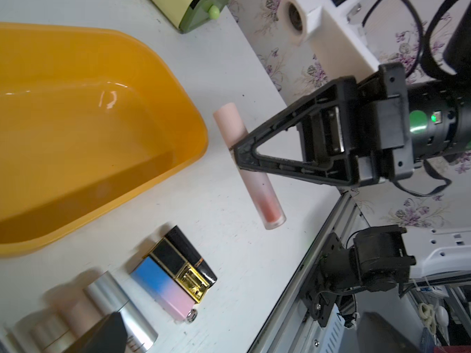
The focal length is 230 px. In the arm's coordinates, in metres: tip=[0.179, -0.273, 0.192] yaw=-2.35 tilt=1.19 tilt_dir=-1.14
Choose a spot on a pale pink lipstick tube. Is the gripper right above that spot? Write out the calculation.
Pale pink lipstick tube: pixel (264, 192)
Where the gripper would land: (116, 344)
Offset right in the image ≈ 0.032 m
Offset up in the image ≈ 0.084 m
Image right, in the arm's axes = (cos(yaw), sin(yaw)) = (cos(-2.35), sin(-2.35)) = (-0.703, -0.711)
Image up, in the arm's axes = (-sin(yaw), cos(yaw)) = (0.711, -0.703)
Move = offset right × image right + offset up × image up = 0.032 × (-0.703, -0.711) + 0.084 × (0.711, -0.703) = (0.037, -0.082) m
Target = tip + move = (0.179, -0.273) + (0.037, -0.082) = (0.216, -0.355) m
Distance to move = √(0.037² + (-0.082)²) = 0.090 m
Lined up (within 0.02 m)? 0.090 ≥ 0.02, so no
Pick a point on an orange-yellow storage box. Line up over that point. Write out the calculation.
Orange-yellow storage box: pixel (64, 33)
Where the gripper would land: (116, 344)
Offset right in the image ≈ -0.130 m
Offset up in the image ≈ 0.223 m
Image right, in the arm's axes = (cos(yaw), sin(yaw)) = (cos(-2.35), sin(-2.35)) = (-0.703, -0.711)
Image up, in the arm's axes = (-sin(yaw), cos(yaw)) = (0.711, -0.703)
Move = offset right × image right + offset up × image up = -0.130 × (-0.703, -0.711) + 0.223 × (0.711, -0.703) = (0.250, -0.064) m
Target = tip + move = (0.179, -0.273) + (0.250, -0.064) = (0.429, -0.337) m
Distance to move = √(0.250² + (-0.064)²) = 0.258 m
Already lined up (within 0.02 m)? 0.258 ≥ 0.02, so no
